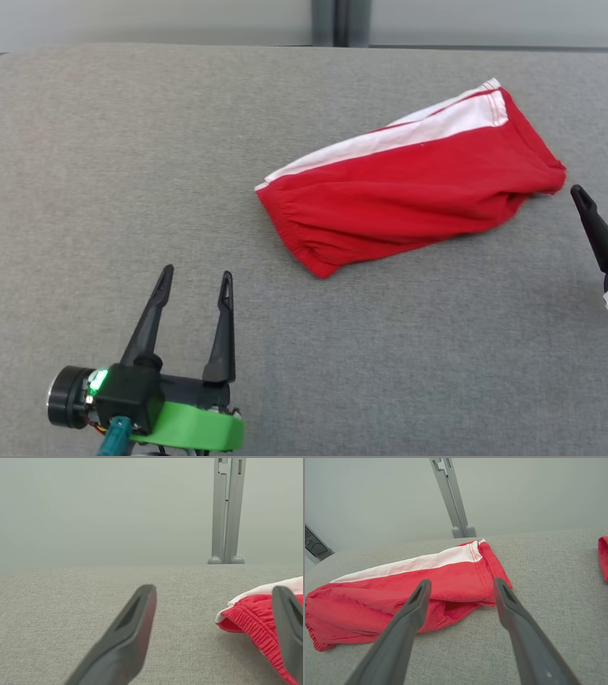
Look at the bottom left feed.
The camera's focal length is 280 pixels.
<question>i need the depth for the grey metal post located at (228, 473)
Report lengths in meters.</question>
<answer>~0.685 meters</answer>
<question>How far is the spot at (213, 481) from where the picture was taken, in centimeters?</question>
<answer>~69.7 centimeters</answer>
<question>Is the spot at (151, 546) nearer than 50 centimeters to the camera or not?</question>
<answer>nope</answer>
